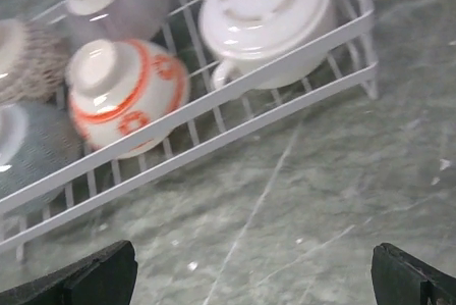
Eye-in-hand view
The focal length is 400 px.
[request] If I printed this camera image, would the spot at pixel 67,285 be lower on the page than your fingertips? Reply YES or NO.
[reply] YES.
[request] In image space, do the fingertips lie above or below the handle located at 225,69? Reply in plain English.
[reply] In the photo, the fingertips are below the handle located at 225,69.
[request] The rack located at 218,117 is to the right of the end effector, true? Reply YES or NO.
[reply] NO
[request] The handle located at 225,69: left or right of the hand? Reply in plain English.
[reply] To grasp the handle located at 225,69, the jaws have to slide left.
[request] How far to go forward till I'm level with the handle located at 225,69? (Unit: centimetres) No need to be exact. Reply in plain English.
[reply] In the pointing direction, the distance still to close between the jaws and the handle located at 225,69 is 19 centimetres.
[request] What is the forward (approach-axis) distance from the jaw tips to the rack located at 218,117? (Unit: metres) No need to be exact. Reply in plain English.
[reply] Along where the gripper points, the separation between its tips and the rack located at 218,117 is 0.23 metres.
